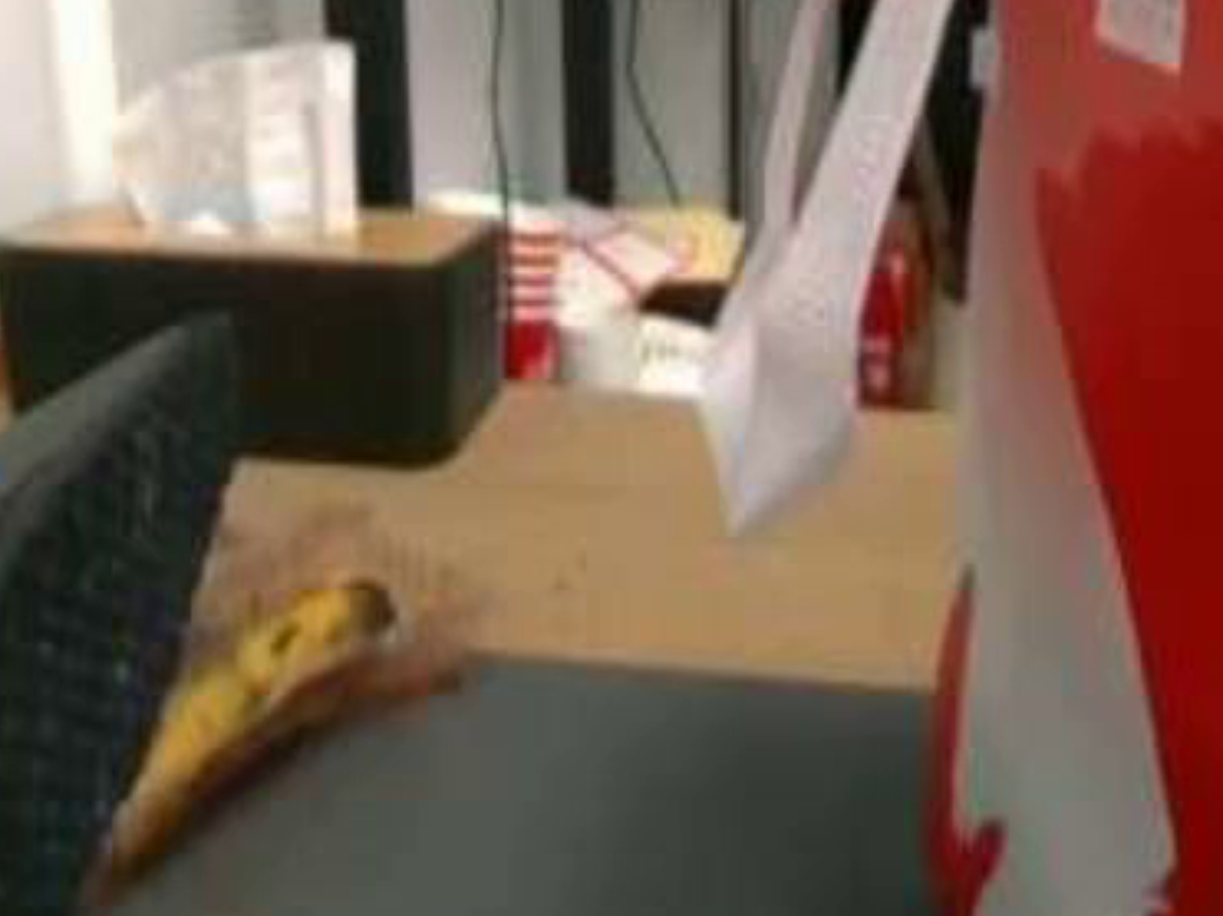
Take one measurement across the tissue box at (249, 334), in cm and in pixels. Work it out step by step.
Physical size: about 23.8 cm
Edge pixels: (3, 329), (497, 340)
Size in the image = sqrt((497 - 3)^2 + (340 - 329)^2) = 494 px
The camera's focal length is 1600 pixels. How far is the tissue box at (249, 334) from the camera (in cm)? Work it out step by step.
Distance = focal length * physical size / size in the image = 1600 * 23.8 / 494 = 77.1 cm
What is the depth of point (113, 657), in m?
0.105
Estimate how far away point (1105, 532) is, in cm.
26.4
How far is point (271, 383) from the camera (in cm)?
75.8
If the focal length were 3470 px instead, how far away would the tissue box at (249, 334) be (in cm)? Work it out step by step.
Distance = focal length * physical size / size in the image = 3470 * 23.8 / 494 = 167.2 cm
